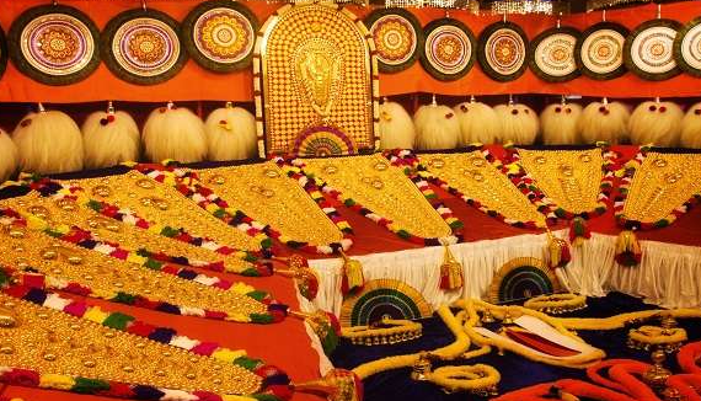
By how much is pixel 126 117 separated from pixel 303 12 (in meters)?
1.45

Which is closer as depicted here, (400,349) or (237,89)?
(400,349)

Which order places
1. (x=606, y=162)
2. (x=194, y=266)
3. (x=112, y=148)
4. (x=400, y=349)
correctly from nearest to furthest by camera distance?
(x=194, y=266), (x=400, y=349), (x=112, y=148), (x=606, y=162)

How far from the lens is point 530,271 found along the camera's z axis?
13.2 feet

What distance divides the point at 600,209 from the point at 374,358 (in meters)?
2.06

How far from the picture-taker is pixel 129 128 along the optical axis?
4101mm

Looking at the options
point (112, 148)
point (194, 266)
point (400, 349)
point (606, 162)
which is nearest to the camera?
point (194, 266)

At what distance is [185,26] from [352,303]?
7.28 ft

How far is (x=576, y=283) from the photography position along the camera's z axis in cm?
418

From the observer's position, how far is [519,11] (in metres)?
5.05

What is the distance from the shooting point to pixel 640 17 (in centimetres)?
520

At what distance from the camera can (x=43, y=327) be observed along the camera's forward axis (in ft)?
5.47

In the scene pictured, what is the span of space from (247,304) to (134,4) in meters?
2.80

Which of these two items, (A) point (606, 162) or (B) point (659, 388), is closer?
(B) point (659, 388)

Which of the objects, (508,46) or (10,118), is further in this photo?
(508,46)

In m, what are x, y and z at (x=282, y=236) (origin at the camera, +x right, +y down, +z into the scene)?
(-0.37, 0.20, 3.49)

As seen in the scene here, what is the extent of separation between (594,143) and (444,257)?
220 centimetres

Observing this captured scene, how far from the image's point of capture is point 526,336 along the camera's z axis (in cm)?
330

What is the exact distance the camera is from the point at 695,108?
4.83m

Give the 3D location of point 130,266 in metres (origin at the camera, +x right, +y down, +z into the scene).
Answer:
(-0.83, 0.25, 2.41)

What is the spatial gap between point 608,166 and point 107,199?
345 centimetres

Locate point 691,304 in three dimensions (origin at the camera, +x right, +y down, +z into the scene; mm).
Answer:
(1982, 603, 3751)

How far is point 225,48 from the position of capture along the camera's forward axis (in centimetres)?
439
